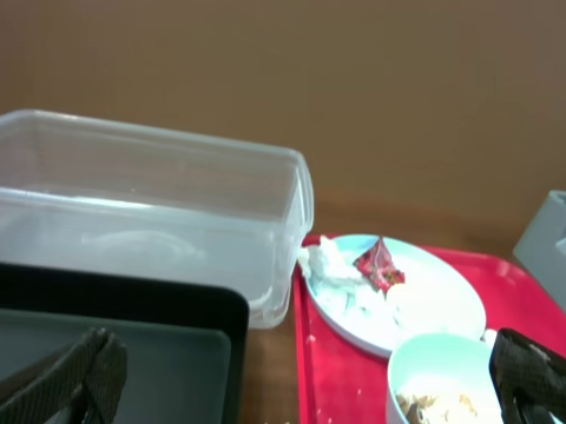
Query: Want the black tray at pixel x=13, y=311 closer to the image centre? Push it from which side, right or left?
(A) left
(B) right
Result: (A)
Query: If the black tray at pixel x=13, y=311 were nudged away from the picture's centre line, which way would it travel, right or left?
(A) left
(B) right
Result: (A)
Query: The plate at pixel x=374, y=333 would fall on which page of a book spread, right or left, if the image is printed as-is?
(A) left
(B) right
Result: (B)
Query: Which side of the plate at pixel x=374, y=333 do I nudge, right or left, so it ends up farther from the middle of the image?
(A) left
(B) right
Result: (A)
